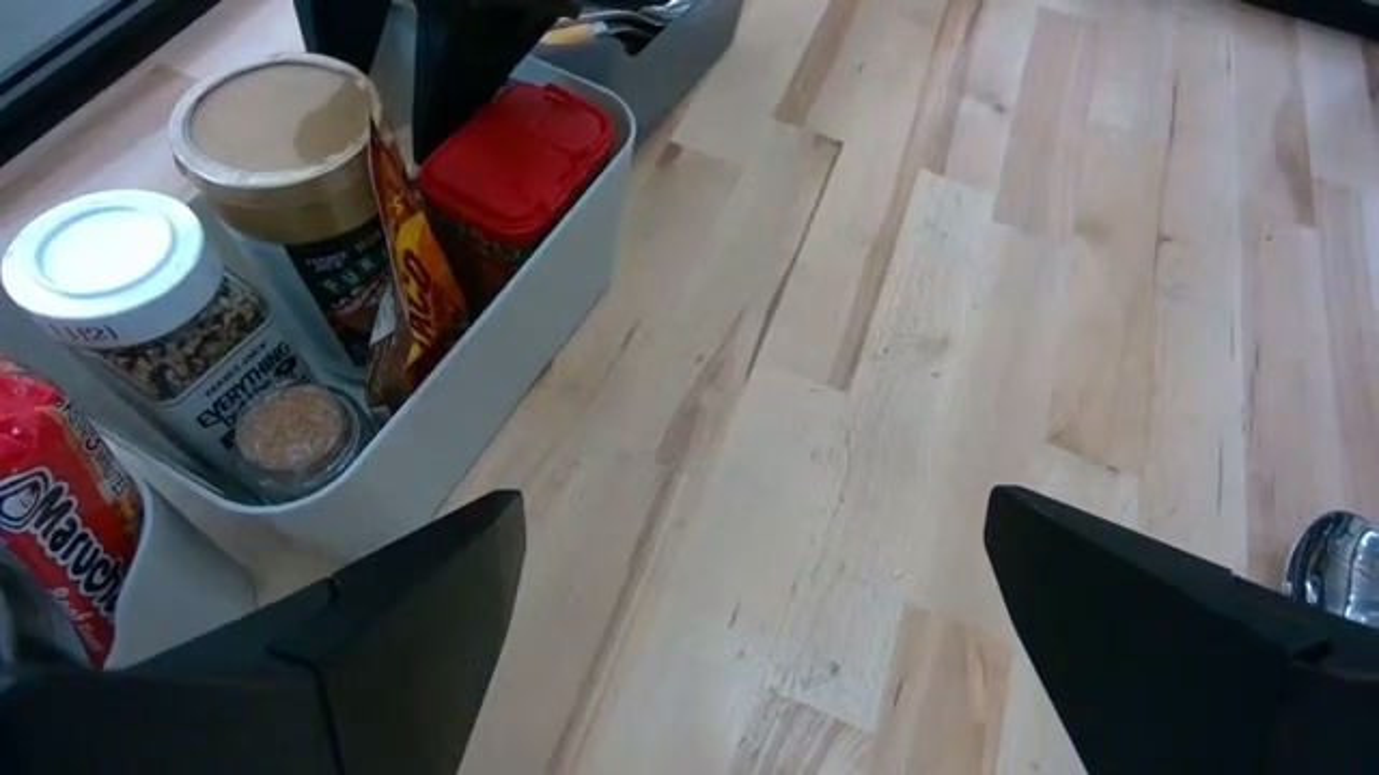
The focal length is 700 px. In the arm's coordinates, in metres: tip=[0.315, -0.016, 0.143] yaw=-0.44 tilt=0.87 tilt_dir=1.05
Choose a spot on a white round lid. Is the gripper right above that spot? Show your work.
White round lid: pixel (113, 270)
Spot straight below the gripper: (680, 665)
Gap right in the image: about -0.150 m
Gap up in the image: about 0.073 m
Image right, in the arm's axes = (cos(yaw), sin(yaw)) = (cos(-0.44), sin(-0.44)) = (0.905, -0.426)
Image up, in the arm's axes = (-sin(yaw), cos(yaw)) = (0.426, 0.905)
Move = gap right * image right + gap up * image up = -0.150 * (0.905, -0.426) + 0.073 * (0.426, 0.905) = (-0.105, 0.130) m
Target = tip + move = (0.315, -0.016) + (-0.105, 0.130) = (0.210, 0.114) m
Length of the move = sqrt((-0.105)^2 + 0.130^2) = 0.167 m
Lined up (within 0.02 m)? 0.167 >= 0.02, so no
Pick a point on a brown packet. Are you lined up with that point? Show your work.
Brown packet: pixel (423, 311)
Spot straight below the gripper: (680, 665)
Gap right in the image: about -0.087 m
Gap up in the image: about 0.092 m
Image right, in the arm's axes = (cos(yaw), sin(yaw)) = (cos(-0.44), sin(-0.44)) = (0.905, -0.426)
Image up, in the arm's axes = (-sin(yaw), cos(yaw)) = (0.426, 0.905)
Move = gap right * image right + gap up * image up = -0.087 * (0.905, -0.426) + 0.092 * (0.426, 0.905) = (-0.040, 0.120) m
Target = tip + move = (0.315, -0.016) + (-0.040, 0.120) = (0.275, 0.104) m
Length of the move = sqrt((-0.040)^2 + 0.120^2) = 0.126 m
Lined up (within 0.02 m)? 0.126 >= 0.02, so no
